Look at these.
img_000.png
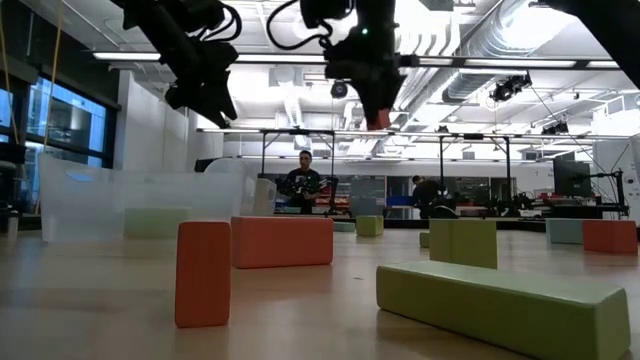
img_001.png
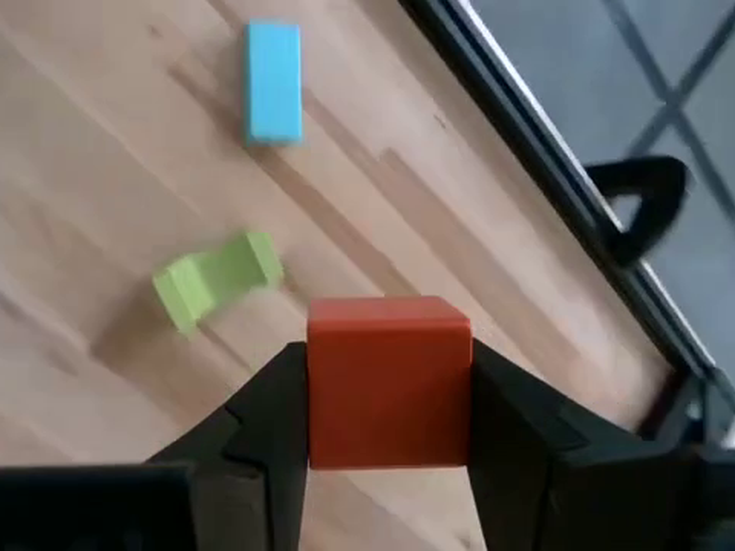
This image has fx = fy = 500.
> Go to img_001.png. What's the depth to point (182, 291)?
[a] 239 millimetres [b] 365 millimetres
a
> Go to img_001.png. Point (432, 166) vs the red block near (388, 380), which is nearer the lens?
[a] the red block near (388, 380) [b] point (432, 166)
a
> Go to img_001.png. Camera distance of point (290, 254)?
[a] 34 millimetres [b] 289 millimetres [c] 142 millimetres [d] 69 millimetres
b
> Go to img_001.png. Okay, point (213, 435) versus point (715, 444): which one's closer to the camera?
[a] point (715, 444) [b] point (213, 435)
b
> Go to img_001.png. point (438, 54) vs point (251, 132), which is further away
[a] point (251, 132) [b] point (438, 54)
b
